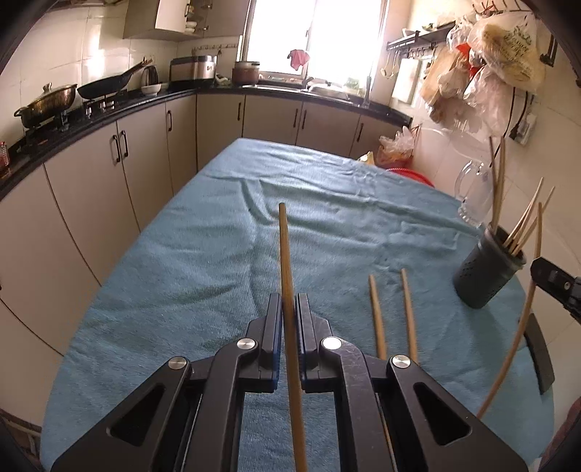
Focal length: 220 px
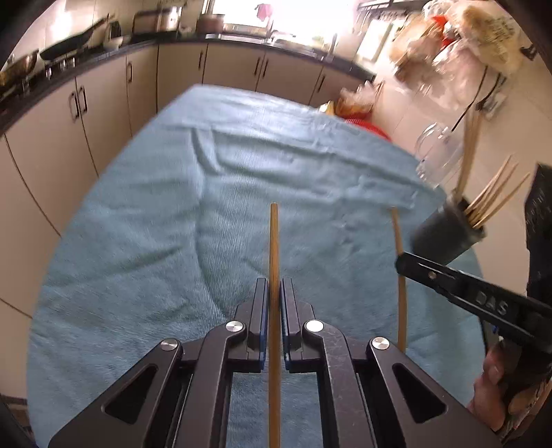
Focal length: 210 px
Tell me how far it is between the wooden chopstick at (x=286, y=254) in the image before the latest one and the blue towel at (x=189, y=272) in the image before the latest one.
11.6 centimetres
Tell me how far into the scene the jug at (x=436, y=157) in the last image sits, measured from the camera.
38.6 centimetres
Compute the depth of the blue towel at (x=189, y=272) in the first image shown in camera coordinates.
20.5 centimetres
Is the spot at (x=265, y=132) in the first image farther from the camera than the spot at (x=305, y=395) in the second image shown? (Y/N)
Y
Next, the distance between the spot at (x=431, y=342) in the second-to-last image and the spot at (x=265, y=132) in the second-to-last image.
145.4 centimetres
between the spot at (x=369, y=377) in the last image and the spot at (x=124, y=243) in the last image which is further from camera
the spot at (x=124, y=243) in the last image
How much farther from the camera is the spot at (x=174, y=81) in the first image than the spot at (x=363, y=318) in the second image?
90.2 centimetres
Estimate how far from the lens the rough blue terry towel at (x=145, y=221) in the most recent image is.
17.6 centimetres
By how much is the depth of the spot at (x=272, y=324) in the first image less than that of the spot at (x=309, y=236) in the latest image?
12.7 centimetres
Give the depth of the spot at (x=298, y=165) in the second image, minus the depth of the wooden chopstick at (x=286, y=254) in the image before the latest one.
14.4 centimetres
